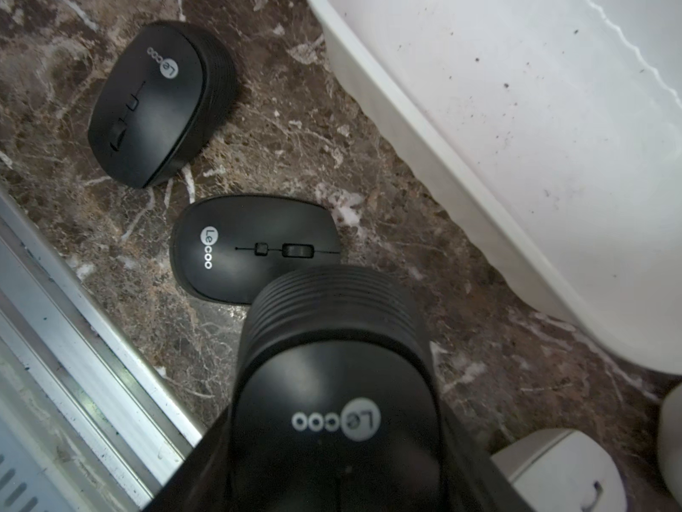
What's the depth of the spot at pixel (369, 31) in this frame? (Unit: cm) -> The depth of the spot at pixel (369, 31) is 18.0cm.
The spot at pixel (229, 213) or the spot at pixel (648, 317): which one is farther away from the camera? -> Comparing the spot at pixel (229, 213) with the spot at pixel (648, 317), the object at greater depth is the spot at pixel (648, 317).
Which of the spot at pixel (348, 455) and the spot at pixel (317, 210) is the camera farther from? -> From the camera's viewpoint, the farther of the spot at pixel (348, 455) and the spot at pixel (317, 210) is the spot at pixel (317, 210).
Tell me how far it is between the spot at pixel (648, 317) and the spot at pixel (416, 392). (Unit: cm) -> The real-world distance between the spot at pixel (648, 317) and the spot at pixel (416, 392) is approximately 19.2cm.
Give me the range from the camera to the spot at pixel (416, 392). (Unit: cm) -> The depth of the spot at pixel (416, 392) is 7.1cm.
